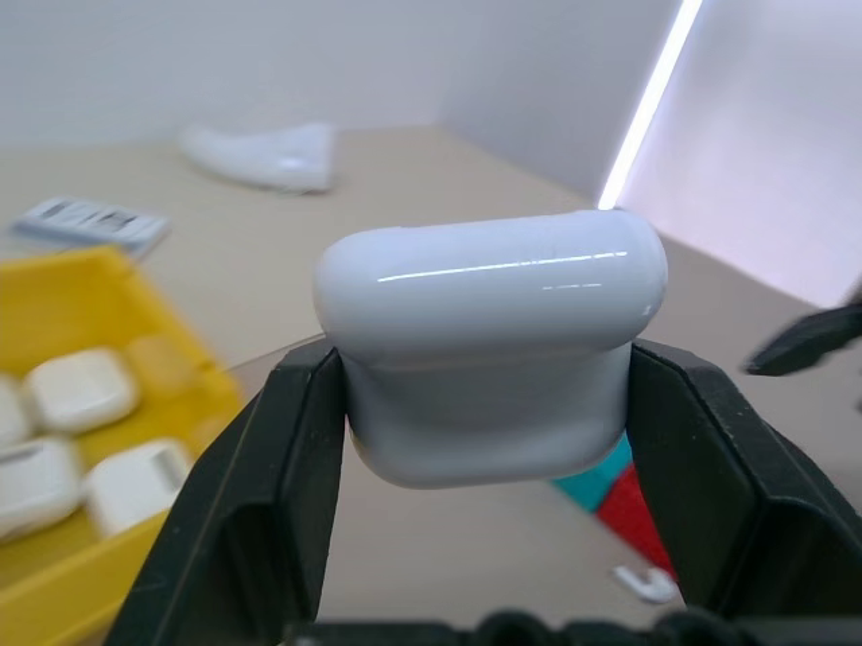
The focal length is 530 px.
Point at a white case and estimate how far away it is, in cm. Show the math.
Pixel: (490, 343)
Opposite edges: (342, 364), (635, 338)
Size in pixels = √((635 - 342)² + (364 - 338)²) = 294 px
Real size ≈ 4.7 cm
Distance from the camera = focal length × real size / size in pixels = 530 × 4.7 / 294 = 8.5 cm
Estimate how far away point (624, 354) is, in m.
0.090
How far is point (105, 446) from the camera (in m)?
0.247
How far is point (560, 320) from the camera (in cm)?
7.5
